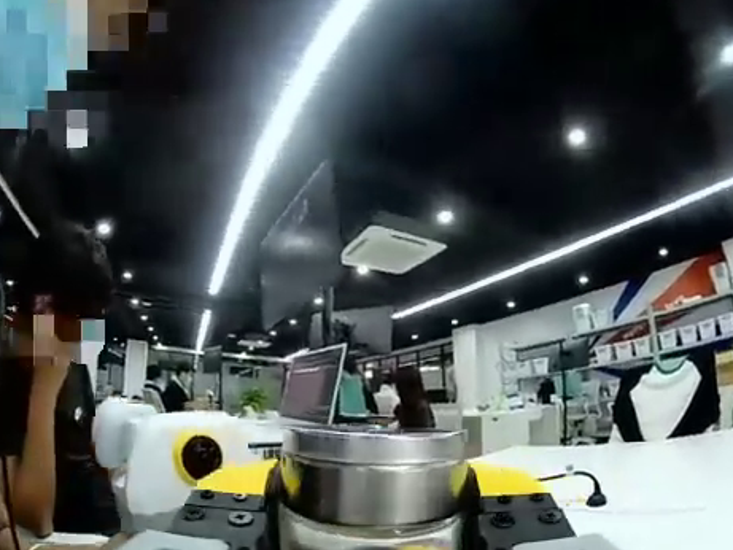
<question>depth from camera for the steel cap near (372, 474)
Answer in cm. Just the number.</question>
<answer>7.2</answer>
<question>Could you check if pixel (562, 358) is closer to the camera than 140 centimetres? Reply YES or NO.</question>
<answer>NO</answer>
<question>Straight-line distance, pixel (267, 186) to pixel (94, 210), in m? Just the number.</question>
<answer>2.247</answer>
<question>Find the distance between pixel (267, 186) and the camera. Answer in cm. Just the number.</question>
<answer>293.8</answer>
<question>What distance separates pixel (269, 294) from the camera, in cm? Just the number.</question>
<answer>119.5</answer>
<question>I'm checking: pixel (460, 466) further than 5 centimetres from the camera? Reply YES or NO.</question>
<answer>YES</answer>
